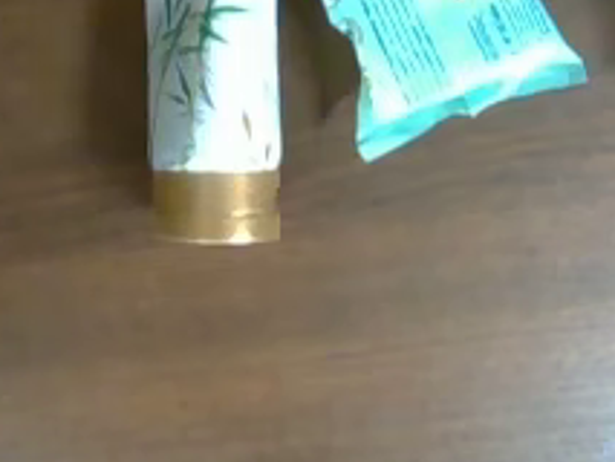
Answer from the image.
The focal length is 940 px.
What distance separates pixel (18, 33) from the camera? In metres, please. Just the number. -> 0.353
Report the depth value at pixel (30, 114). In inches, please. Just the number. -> 14.2
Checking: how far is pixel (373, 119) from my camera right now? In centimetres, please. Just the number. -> 34.8
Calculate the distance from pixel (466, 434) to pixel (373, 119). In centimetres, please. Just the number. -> 14.7
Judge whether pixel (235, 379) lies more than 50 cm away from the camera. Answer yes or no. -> No
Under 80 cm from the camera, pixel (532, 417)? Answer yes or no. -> Yes
